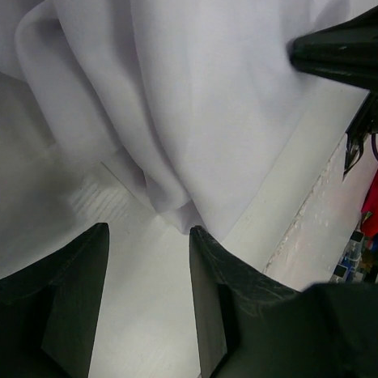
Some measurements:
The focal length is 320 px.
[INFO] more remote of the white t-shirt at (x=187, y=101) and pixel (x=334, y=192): pixel (x=334, y=192)
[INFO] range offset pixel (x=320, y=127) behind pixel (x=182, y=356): 100 mm
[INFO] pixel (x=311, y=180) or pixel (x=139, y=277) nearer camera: pixel (x=139, y=277)
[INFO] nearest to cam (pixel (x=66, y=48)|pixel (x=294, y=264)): pixel (x=66, y=48)
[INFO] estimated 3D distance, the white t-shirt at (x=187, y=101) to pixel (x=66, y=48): 45 mm
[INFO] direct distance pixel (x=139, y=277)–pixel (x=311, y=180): 309 mm
